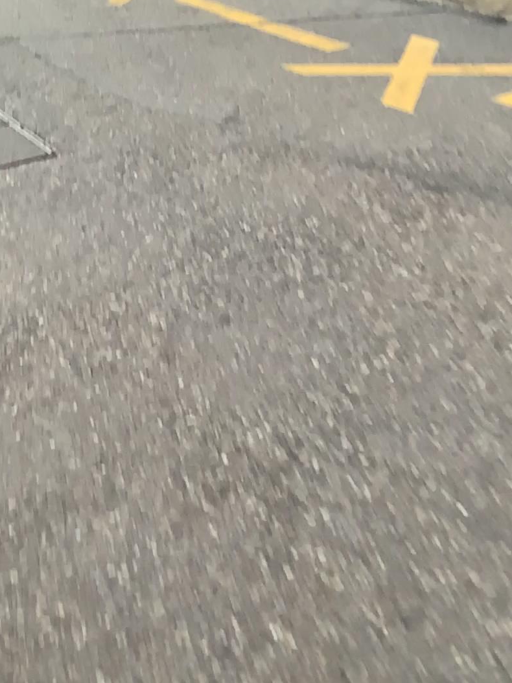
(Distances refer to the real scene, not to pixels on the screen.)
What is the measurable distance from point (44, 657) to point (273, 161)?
2.39 metres

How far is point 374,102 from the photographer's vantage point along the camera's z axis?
4337 millimetres

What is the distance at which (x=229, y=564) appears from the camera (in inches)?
76.6

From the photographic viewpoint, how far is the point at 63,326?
9.10ft

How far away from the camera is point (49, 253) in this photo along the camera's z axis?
320cm

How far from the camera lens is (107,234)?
330cm

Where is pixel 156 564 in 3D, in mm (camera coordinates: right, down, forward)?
(-189, 423, 1955)

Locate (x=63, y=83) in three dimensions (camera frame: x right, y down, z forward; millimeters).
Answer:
(-928, -1249, 4905)

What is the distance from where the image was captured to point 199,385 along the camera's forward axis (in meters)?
2.49

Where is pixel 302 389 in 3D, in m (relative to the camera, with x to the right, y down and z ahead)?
(0.11, 0.11, 2.45)

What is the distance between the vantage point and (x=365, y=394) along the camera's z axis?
94.9 inches

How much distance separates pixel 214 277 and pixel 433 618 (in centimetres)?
141

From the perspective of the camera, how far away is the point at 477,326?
2640 mm

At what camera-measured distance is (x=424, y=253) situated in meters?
3.03
